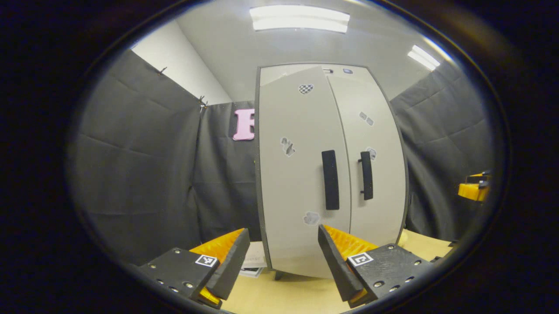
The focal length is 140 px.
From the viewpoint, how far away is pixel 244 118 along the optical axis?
116.0cm

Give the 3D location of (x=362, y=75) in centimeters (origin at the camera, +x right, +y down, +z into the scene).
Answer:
(36.6, -42.1, 42.6)

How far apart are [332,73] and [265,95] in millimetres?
316

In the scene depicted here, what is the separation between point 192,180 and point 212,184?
178 mm

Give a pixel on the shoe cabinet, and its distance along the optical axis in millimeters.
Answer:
(332,175), 306 millimeters

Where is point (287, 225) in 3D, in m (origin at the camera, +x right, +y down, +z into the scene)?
(0.024, 0.222, 0.367)

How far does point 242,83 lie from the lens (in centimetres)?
234.1

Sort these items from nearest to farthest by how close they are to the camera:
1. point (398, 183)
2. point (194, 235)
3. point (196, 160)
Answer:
point (398, 183) → point (194, 235) → point (196, 160)

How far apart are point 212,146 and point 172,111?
494 millimetres

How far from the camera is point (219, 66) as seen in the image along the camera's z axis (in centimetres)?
177.6

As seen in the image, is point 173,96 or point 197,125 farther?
point 197,125

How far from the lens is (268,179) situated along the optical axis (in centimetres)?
41.8

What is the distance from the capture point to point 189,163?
94.9cm

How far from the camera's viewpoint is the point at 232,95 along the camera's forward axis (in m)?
2.72

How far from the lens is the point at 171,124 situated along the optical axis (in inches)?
31.43

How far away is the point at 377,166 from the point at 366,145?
77 millimetres

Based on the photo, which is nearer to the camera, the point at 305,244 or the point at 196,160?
the point at 305,244

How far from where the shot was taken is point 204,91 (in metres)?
1.68
